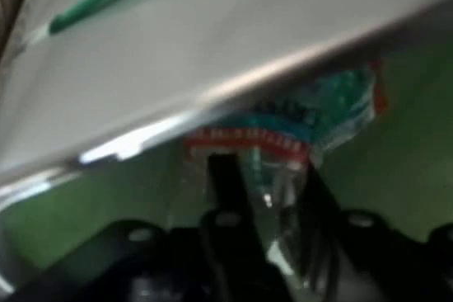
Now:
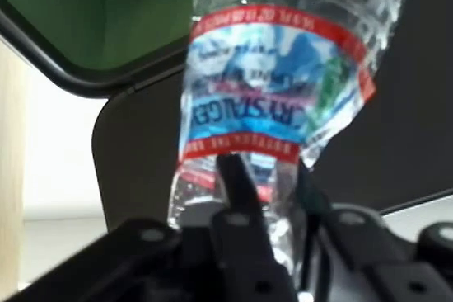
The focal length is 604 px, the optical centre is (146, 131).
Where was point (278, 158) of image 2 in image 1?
moved
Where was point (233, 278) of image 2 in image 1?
on the gripper
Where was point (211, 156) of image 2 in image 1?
moved
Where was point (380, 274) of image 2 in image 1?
on the gripper
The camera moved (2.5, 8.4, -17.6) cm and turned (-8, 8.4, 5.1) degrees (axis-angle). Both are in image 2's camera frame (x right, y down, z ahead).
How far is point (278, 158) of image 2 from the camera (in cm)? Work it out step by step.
Match in image 1: it moved, so can't triangulate
Estimated depth ≈ 15.7 cm
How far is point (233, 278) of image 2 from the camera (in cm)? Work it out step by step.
Match in image 1: it moves with the camera, so can't triangulate
Estimated depth ≈ 9.9 cm
